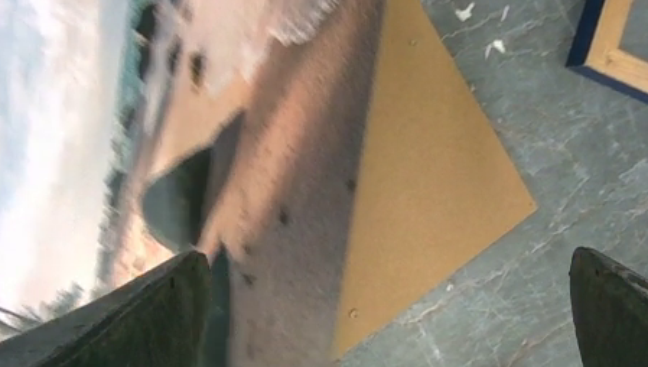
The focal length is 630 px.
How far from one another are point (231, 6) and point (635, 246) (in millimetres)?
256

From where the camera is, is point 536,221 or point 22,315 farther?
point 536,221

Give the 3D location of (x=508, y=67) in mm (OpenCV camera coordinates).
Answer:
(98, -61, 320)

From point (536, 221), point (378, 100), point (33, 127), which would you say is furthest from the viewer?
point (536, 221)

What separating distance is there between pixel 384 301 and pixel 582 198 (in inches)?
4.94

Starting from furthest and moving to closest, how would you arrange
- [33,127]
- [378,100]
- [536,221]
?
[536,221] > [378,100] > [33,127]

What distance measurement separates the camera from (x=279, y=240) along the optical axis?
0.303 metres

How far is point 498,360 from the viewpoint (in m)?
0.332

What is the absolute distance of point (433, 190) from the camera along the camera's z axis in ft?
1.022

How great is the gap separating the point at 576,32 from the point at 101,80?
0.238 metres

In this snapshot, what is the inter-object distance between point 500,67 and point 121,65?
183 mm

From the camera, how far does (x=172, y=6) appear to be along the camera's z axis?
285mm

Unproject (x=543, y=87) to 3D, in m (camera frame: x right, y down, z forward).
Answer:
(0.118, -0.052, 0.324)

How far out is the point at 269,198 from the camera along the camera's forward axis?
0.300 m

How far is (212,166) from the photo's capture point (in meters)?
0.294

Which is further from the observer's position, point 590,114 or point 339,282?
point 590,114

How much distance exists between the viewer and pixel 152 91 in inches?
11.28

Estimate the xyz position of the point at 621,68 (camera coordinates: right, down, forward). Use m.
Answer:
(0.156, -0.060, 0.310)

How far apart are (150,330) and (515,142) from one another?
9.88 inches

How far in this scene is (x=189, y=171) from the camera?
0.959 ft

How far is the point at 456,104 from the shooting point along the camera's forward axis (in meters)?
0.311

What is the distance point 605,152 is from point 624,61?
5.2cm

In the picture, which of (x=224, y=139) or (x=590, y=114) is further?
(x=590, y=114)
